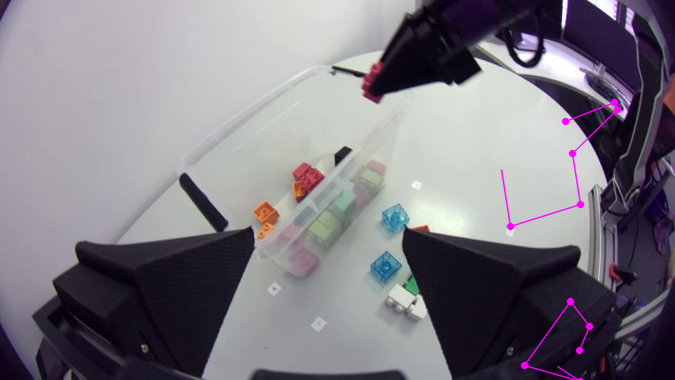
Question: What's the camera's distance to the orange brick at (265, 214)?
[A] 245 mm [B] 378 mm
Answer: [B] 378 mm

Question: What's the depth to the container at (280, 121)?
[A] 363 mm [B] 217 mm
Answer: [A] 363 mm

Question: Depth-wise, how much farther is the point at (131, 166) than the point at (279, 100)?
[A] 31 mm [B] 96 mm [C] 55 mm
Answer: [C] 55 mm

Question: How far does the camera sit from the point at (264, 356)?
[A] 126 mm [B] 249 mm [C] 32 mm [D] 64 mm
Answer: [B] 249 mm

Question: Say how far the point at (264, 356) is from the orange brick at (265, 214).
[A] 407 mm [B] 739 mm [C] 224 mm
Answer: [C] 224 mm

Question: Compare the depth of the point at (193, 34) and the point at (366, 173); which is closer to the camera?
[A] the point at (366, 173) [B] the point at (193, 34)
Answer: [A] the point at (366, 173)

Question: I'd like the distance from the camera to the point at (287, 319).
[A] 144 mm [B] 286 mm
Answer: [B] 286 mm

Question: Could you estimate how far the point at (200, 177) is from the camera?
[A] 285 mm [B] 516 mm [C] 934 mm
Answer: [A] 285 mm

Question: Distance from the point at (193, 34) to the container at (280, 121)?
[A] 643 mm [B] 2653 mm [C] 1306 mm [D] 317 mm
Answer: [D] 317 mm

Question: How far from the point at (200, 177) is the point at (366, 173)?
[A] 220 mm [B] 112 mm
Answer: [A] 220 mm

